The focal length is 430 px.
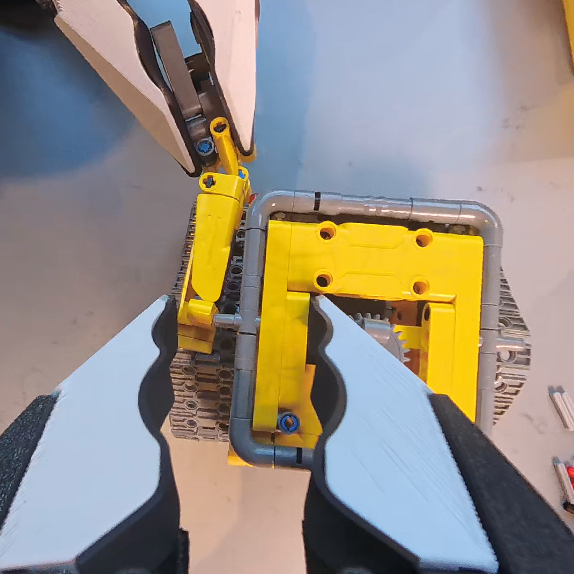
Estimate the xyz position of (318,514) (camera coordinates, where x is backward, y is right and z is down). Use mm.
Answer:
(-71, 5, 40)

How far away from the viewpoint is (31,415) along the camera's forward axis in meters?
0.080

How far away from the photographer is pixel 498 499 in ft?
0.230

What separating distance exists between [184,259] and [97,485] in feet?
0.380

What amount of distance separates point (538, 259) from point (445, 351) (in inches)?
6.77

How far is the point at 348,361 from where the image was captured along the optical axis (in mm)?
103

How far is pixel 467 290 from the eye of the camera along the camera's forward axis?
0.487 ft

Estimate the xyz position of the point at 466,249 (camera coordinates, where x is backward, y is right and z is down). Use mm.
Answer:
(-151, 58, -10)

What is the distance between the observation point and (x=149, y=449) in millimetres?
74

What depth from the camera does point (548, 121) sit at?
29.9 centimetres

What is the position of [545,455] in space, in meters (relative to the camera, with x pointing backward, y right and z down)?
(-0.256, 0.150, 0.102)

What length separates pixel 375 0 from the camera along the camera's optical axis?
1.005 feet

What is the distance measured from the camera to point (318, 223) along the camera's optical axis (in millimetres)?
159

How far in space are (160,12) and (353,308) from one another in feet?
0.820

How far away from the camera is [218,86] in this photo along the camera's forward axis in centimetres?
15.7
